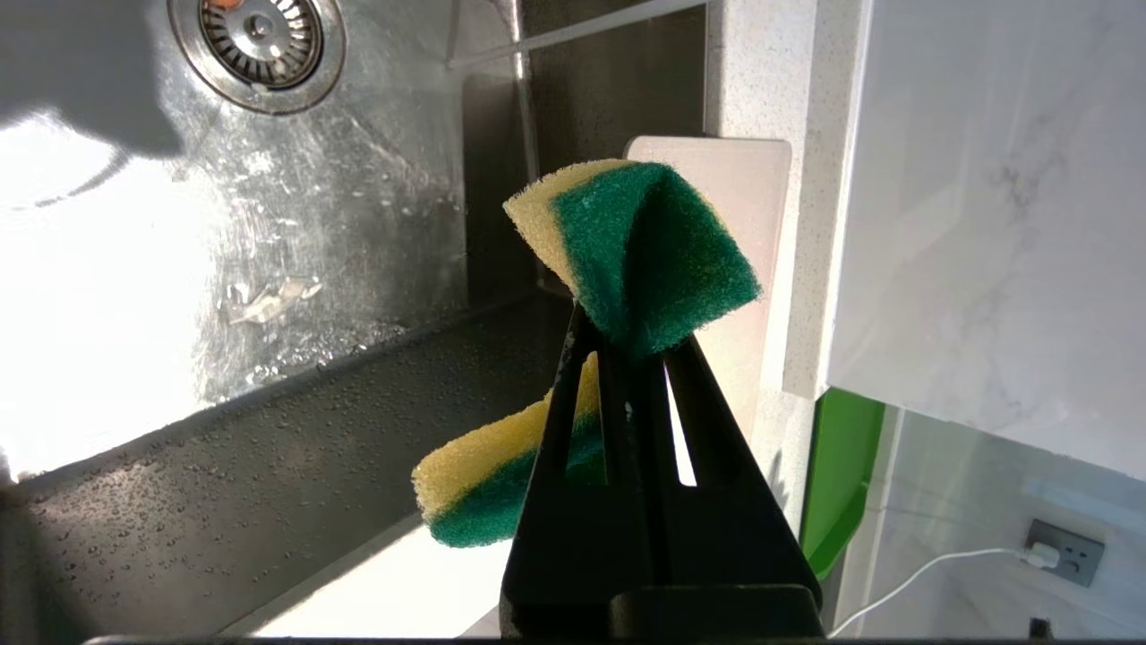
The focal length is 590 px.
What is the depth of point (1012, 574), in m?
0.98
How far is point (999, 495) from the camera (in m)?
0.95
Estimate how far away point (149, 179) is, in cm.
38.9
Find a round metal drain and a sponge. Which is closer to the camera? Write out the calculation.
Round metal drain: at (264, 46), depth ≈ 42.2 cm
Sponge: at (614, 220), depth ≈ 10.1 cm
Depths: 10.1 < 42.2
Closer to the camera: sponge
